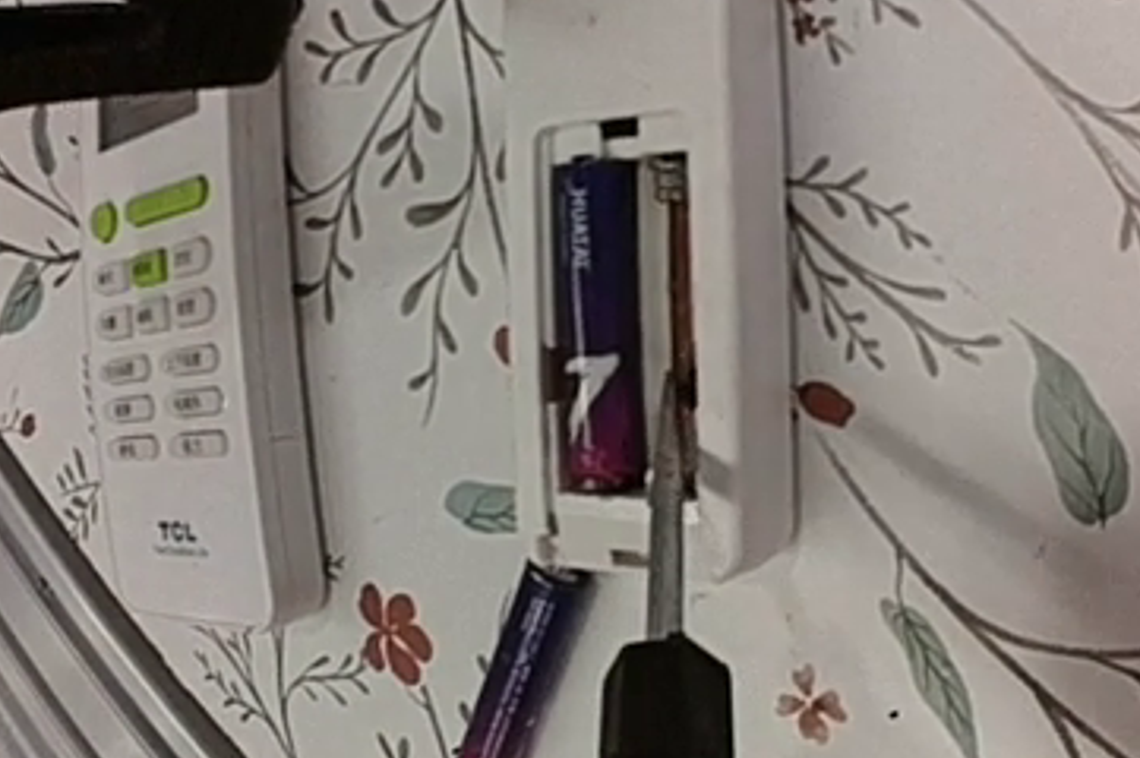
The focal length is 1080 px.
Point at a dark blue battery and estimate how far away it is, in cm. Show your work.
Position in the image: (601, 440)
Edge pixels: (593, 159), (603, 490)
Size in pixels = sqrt((603 - 593)^2 + (490 - 159)^2) = 331 px
Real size ≈ 4.5 cm
Depth = focal length * real size / size in pixels = 1080 * 4.5 / 331 = 14.7 cm
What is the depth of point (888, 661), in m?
0.14
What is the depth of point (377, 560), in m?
0.19
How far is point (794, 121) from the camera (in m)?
0.15
